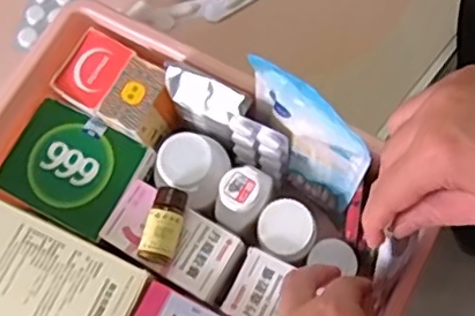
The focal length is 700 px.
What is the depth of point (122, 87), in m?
0.488
